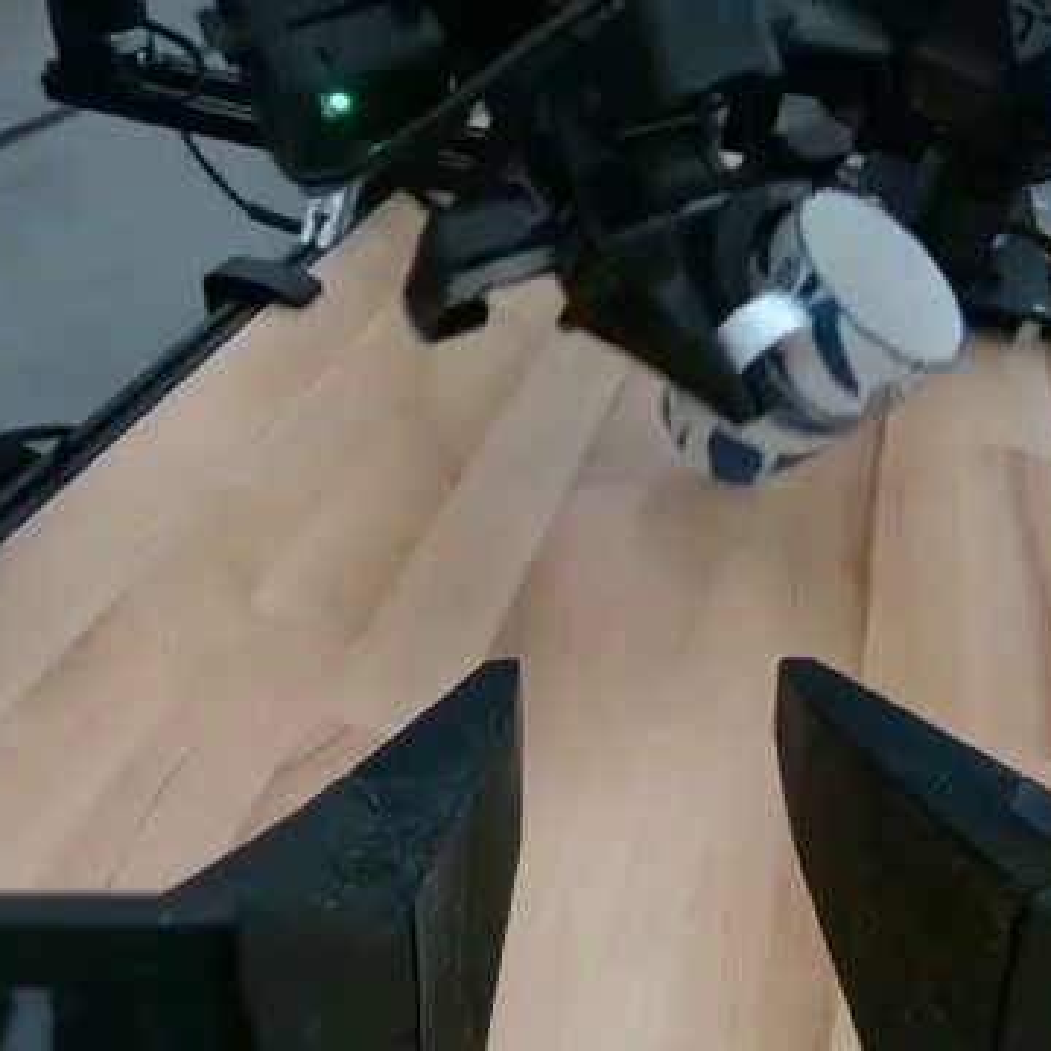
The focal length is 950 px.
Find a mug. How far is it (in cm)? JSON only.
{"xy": [848, 331], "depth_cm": 33.0}
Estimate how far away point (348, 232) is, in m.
0.585
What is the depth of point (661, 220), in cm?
32.4
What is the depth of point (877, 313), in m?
0.337
